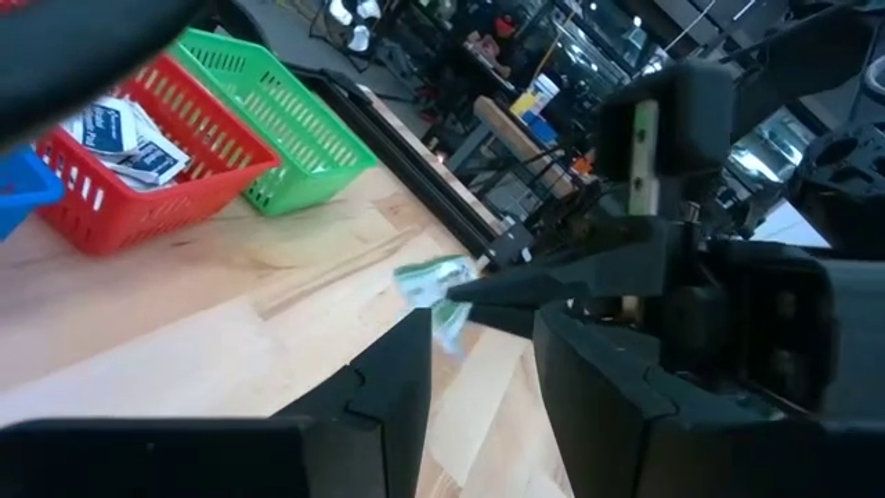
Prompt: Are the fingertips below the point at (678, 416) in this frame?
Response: no

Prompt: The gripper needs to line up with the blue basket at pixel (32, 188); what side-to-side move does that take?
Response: 6.4 inches to the left

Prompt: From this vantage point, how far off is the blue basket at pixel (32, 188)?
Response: 6.4 inches

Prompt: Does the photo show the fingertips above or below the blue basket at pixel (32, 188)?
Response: below

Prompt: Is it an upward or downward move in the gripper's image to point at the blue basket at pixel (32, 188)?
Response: up

